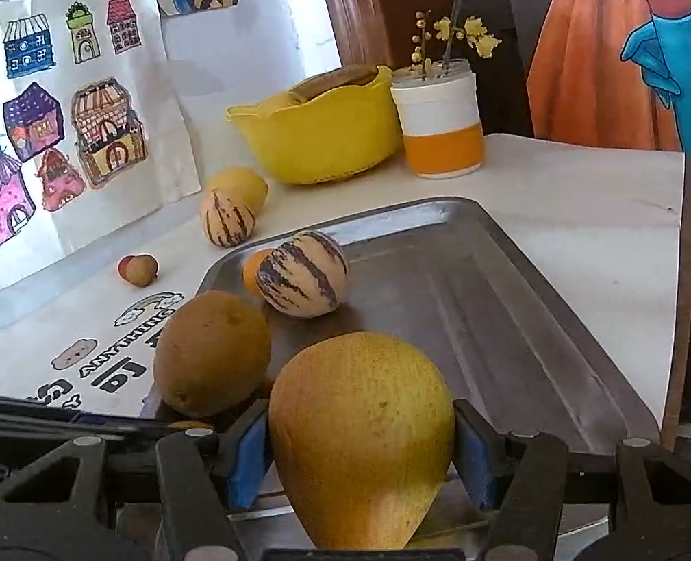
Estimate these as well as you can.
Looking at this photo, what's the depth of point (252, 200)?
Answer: Seen from the camera, point (252, 200) lies at a depth of 19.2 inches.
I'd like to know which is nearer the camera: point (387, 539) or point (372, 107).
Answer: Between point (387, 539) and point (372, 107), the one more in the foreground is point (387, 539).
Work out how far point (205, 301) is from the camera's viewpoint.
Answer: The distance from the camera to point (205, 301) is 9.5 inches.
